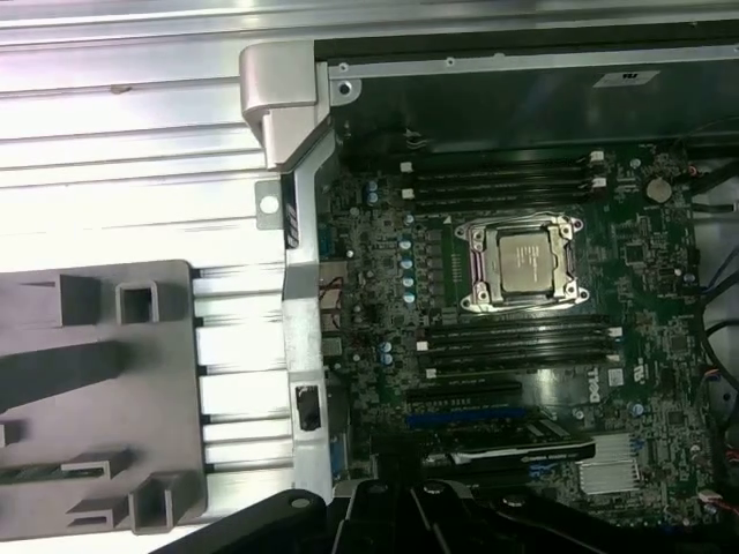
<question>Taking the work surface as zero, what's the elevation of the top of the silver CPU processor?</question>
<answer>1.8 cm</answer>
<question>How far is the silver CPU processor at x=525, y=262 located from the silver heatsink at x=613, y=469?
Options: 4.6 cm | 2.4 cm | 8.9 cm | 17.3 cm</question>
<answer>17.3 cm</answer>
